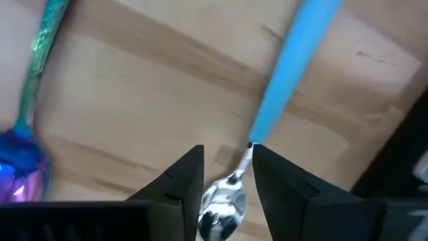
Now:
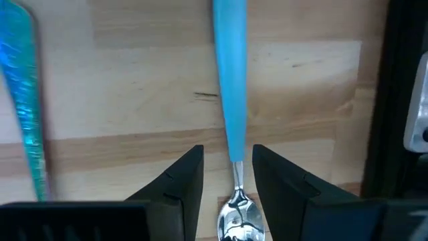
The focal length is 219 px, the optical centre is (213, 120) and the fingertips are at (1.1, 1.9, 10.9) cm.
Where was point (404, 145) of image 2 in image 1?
[413, 172]
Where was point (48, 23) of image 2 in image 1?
out of view
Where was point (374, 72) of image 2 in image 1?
[414, 98]
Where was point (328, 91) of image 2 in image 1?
[371, 94]
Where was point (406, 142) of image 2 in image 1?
[416, 171]
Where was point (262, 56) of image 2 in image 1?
[340, 26]
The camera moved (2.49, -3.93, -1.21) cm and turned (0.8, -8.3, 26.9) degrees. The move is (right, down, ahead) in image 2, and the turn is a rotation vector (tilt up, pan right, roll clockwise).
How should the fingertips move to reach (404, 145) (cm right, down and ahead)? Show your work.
In image 1: (413, 172)
Lens distortion: small
Corrected for the turn = (413, 172) rotated by (-0.8, 8.3, -26.9) degrees = (483, 63)
Shift in y = 63 - 145 = -82 px
Pixels from centre = 63 - 120 = -57 px
Depth = (focal length * move down - pixels from centre * move ahead) / shift = (219 * (-3.93) - (-57) * (-1.21)) / (-82) = (-860.67 - 68.97) / (-82) = -929.64 / (-82) = 11.3 cm
Right of the camera = (x - centre x) * depth / focal length = (404 - 213) * 11.3 / 219 = 9.9 cm
Down from the camera = (y - centre y) * depth / focal length = (145 - 120) * 11.3 / 219 = 1.3 cm
Offset = (right, down, depth) - fingertips = (9.9, 1.3, 11.3) - (1.1, 1.9, 10.9) = (8.8, -0.6, 0.4) cm
Would closing now pinch that exact spot? no
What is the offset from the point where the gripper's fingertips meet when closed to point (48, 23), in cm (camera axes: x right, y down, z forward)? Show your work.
In image 1: out of view, so can't triangulate
Depth by eye ≈ 10.1 cm
Right of the camera = (x - centre x) * depth / focal length = (48 - 213) * 10.1 / 219 = -7.6 cm
Down from the camera = (y - centre y) * depth / focal length = (23 - 120) * 10.1 / 219 = -4.5 cm
Offset = (right, down, depth) - fingertips = (-7.6, -4.5, 10.1) - (1.1, 1.9, 10.9) = (-8.7, -6.4, -0.8) cm
Would closing now pinch that exact spot? no
